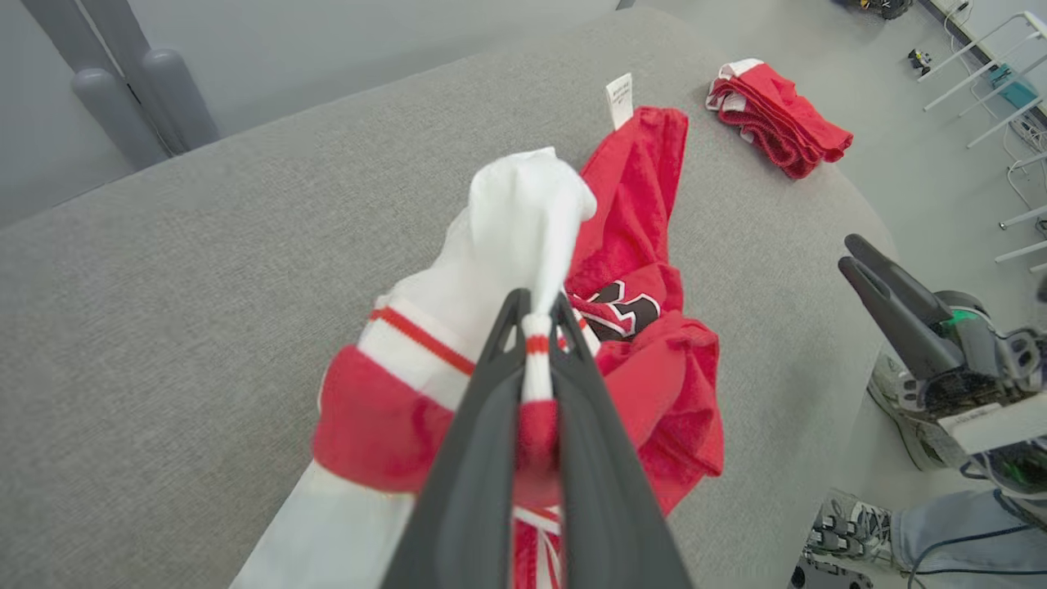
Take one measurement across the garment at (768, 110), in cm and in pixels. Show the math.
Real span ≈ 14.8 cm
Opposite edges: (721, 70), (829, 161)
Span in the image = √((829 - 721)² + (161 - 70)²) = 141 px
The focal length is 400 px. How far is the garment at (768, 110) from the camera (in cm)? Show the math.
Depth = focal length × real span / span in the image = 400 × 14.8 / 141 = 42.0 cm
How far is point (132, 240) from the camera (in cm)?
21.8
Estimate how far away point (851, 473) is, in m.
0.755
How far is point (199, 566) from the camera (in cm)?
16.6
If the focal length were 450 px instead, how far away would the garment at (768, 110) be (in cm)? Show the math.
Depth = focal length × real span / span in the image = 450 × 14.8 / 141 = 47.2 cm
